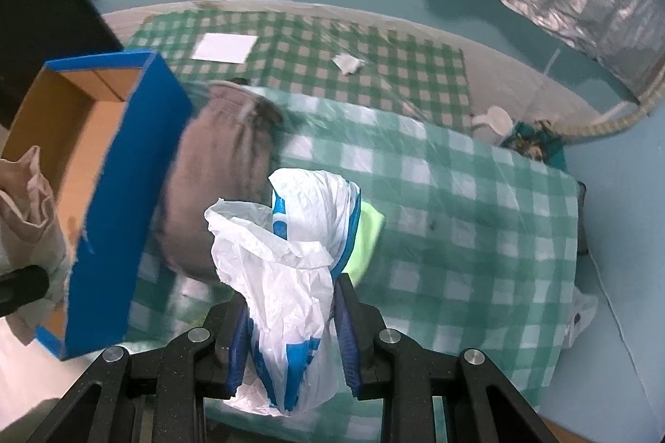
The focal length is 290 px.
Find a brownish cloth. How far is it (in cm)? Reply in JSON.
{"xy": [222, 159], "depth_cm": 26.9}
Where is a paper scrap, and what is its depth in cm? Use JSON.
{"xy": [217, 46], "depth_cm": 77.7}
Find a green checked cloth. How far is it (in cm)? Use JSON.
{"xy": [413, 77], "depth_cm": 71.3}
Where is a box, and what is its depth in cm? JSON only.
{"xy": [106, 119], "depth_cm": 34.1}
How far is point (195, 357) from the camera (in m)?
0.069
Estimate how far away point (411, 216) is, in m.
0.293
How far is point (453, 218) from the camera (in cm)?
28.9
